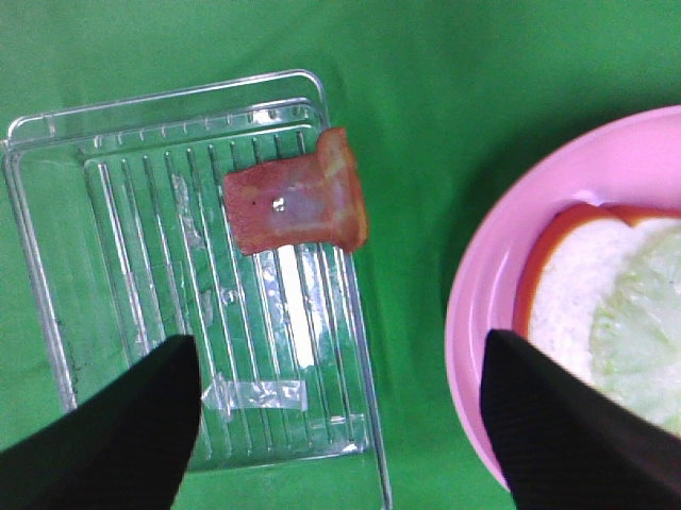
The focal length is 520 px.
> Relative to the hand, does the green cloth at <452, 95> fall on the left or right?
Pretty sure it's right.
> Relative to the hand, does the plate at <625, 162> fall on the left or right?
Pretty sure it's right.
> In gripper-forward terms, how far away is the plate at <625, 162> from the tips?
That'd be 13.0 centimeters.
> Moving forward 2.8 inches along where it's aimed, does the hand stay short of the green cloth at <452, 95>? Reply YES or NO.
YES
